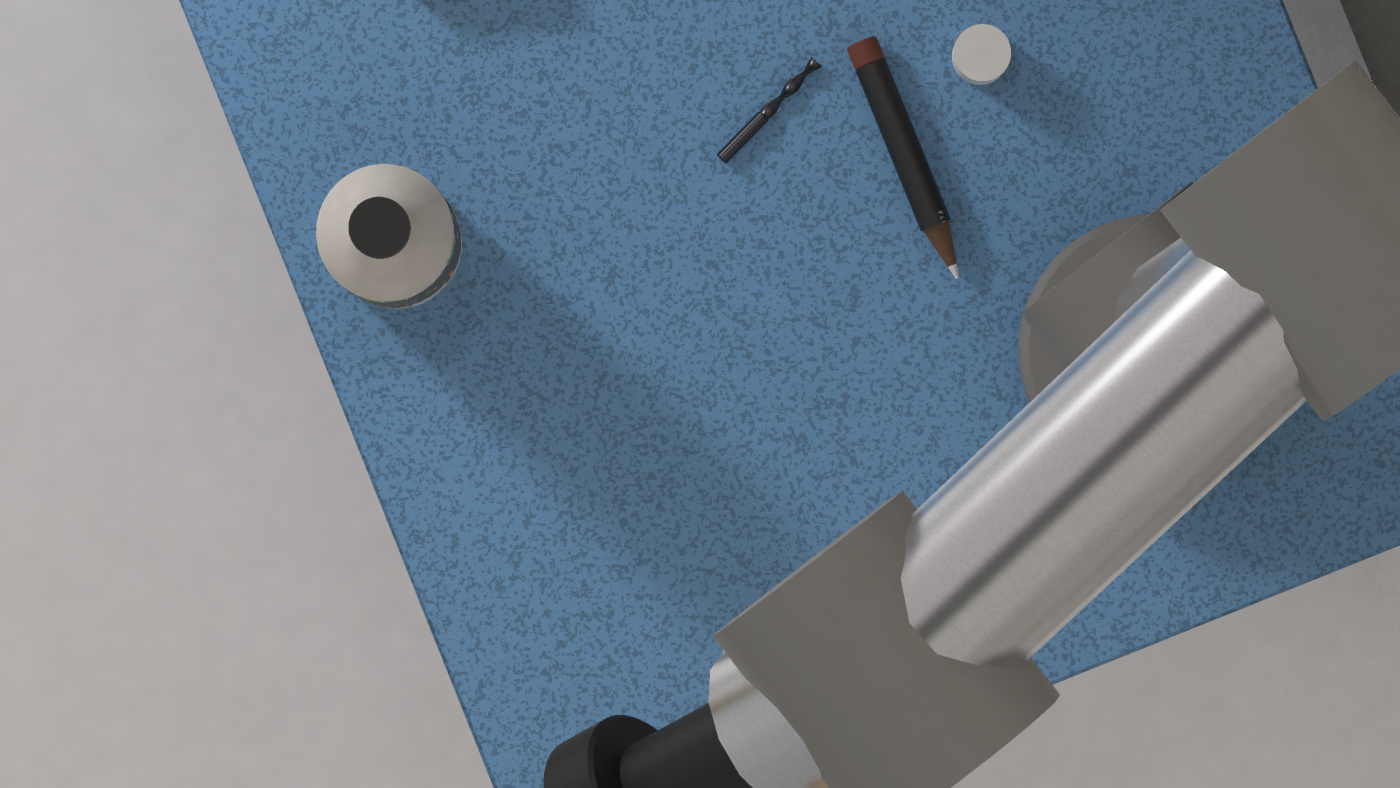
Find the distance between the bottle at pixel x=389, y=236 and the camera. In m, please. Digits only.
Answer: 2.95
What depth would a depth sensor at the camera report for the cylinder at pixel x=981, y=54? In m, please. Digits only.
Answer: 3.09
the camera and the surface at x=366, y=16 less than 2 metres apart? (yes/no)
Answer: No
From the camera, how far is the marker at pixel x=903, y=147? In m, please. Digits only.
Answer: 3.10
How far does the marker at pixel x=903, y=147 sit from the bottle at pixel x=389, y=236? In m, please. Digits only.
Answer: 0.30
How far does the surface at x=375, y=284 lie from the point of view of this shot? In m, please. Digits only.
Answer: 2.99
